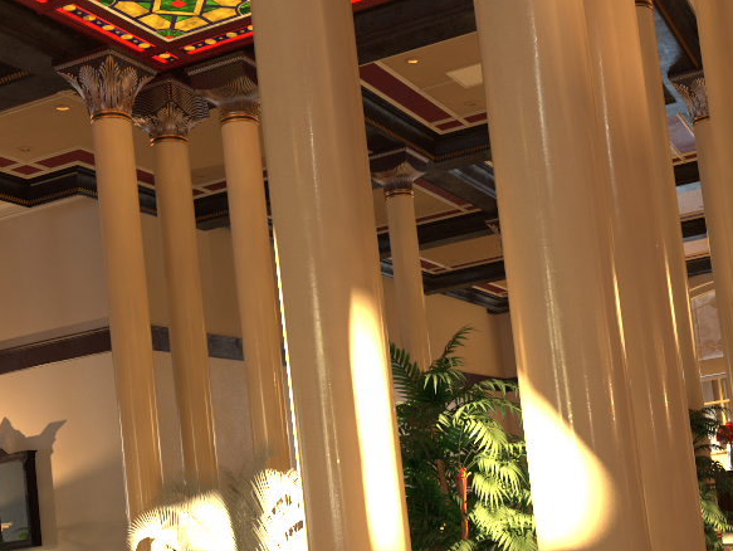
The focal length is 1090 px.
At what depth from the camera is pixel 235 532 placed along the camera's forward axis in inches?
389

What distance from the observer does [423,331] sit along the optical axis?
13.6 m

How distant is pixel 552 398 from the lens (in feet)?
10.6

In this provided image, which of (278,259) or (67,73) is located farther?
(67,73)

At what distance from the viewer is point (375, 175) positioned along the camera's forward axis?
555 inches

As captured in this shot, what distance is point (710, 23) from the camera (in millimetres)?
8035

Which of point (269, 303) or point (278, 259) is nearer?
point (278, 259)

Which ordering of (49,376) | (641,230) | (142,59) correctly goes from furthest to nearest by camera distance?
1. (49,376)
2. (142,59)
3. (641,230)

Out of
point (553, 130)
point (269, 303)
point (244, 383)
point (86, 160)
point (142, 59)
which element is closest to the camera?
point (553, 130)

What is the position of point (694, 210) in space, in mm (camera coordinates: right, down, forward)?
(6010, -1216, 19774)

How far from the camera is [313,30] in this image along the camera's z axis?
12.7ft

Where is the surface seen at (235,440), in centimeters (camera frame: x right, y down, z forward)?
(-187, 245, 1637)

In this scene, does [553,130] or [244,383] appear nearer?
[553,130]

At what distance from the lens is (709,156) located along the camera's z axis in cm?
1212

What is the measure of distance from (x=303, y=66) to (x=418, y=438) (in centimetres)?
136

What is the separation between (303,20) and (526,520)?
1.98m

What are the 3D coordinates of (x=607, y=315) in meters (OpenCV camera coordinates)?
(0.74, 0.12, 3.28)

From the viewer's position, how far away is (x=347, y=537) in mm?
3501

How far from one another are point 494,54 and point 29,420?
518 inches

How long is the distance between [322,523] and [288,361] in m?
0.57

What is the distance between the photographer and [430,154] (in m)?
14.5

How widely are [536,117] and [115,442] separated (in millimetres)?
12225

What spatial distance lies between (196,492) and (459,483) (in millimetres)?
6863
